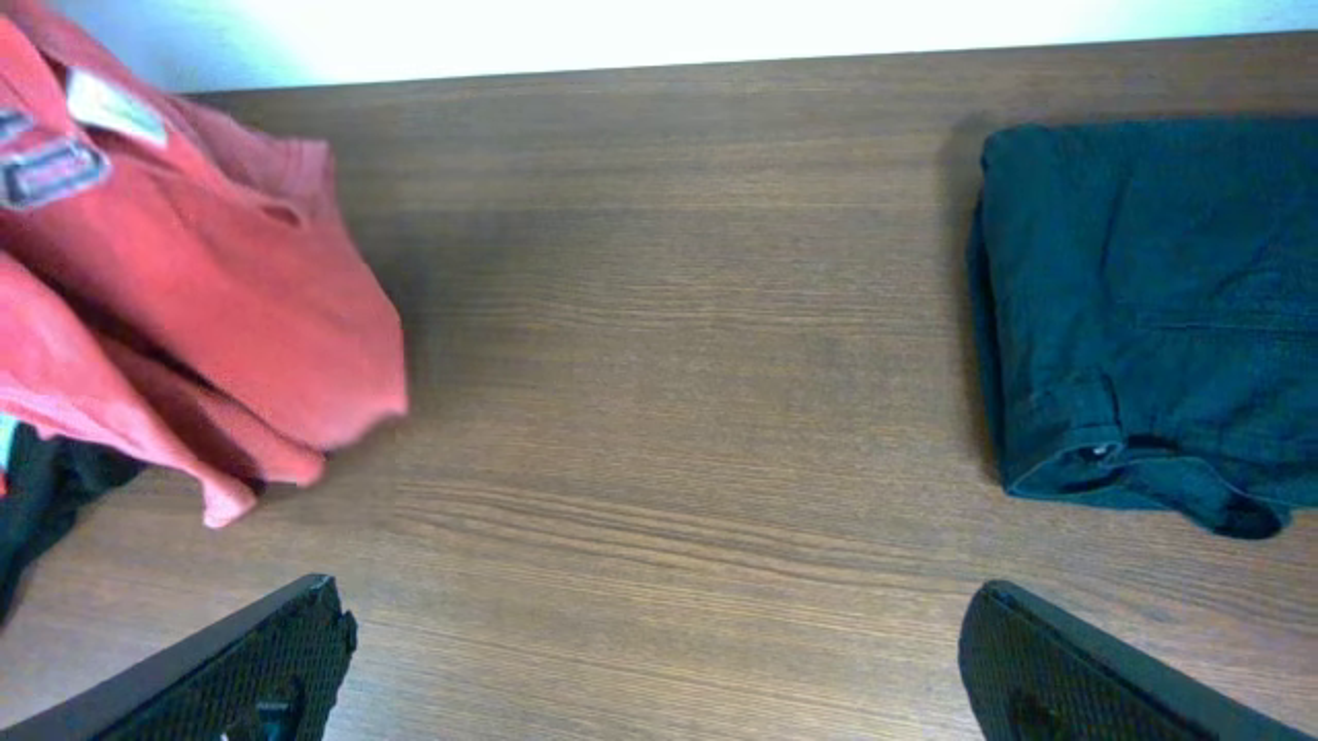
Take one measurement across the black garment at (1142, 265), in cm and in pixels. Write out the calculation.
True size ~ 24.8 cm
Opposite edges: (1142, 122), (1142, 507)
Size in the image = 507 - 122 = 385 px
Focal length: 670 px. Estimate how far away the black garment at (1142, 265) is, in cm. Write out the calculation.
Depth = focal length * true size / size in the image = 670 * 24.8 / 385 = 43.2 cm
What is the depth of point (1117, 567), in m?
0.394
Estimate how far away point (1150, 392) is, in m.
0.392
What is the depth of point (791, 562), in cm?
43.0
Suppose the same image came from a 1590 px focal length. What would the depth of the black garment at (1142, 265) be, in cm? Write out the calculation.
Depth = focal length * true size / size in the image = 1590 * 24.8 / 385 = 102.4 cm
